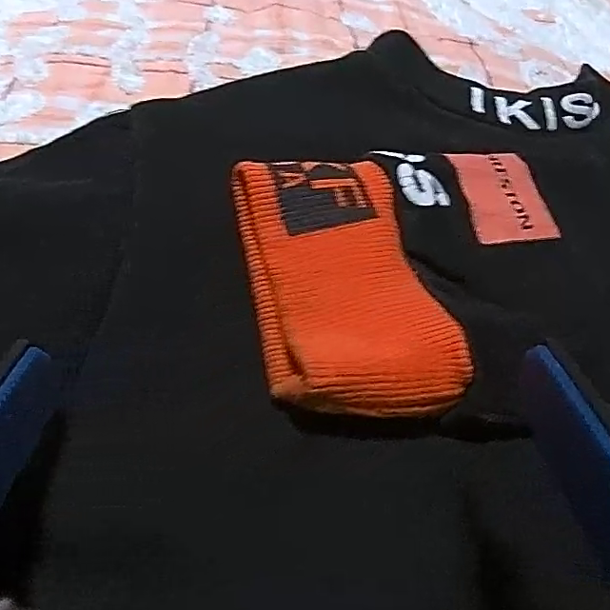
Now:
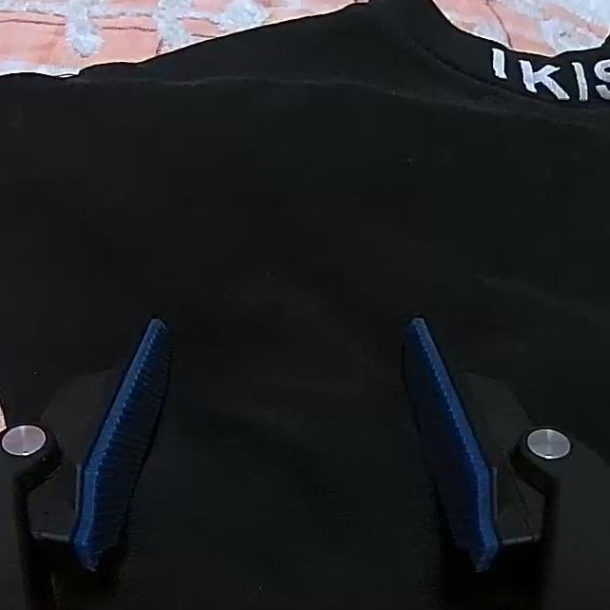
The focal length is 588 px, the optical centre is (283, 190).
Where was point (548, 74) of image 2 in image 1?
[520, 108]
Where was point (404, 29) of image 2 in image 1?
[395, 72]
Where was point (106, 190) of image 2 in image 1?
[162, 199]
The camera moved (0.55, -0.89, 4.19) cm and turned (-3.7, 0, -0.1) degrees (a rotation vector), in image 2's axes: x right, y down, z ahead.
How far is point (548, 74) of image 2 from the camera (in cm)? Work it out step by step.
Same point in image 1: (520, 108)
Lens distortion: too large to triangulate
Depth by eye ~ 21.9 cm
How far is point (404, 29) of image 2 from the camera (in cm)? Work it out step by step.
Same point in image 1: (395, 72)
Lens distortion: too large to triangulate
Depth by eye ~ 20.4 cm
